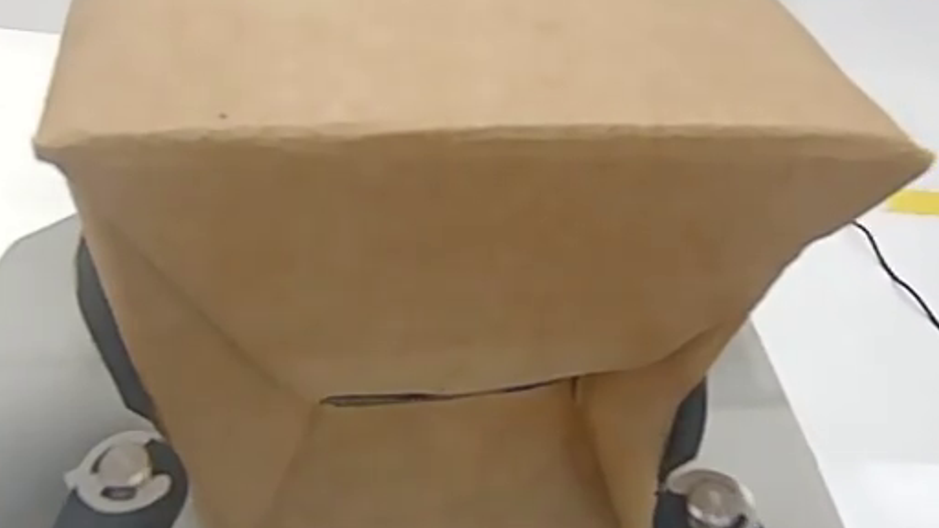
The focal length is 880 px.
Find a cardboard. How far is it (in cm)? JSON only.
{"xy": [439, 158], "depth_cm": 7.3}
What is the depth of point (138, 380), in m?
0.099
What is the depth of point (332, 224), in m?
0.077
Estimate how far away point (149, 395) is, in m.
0.097
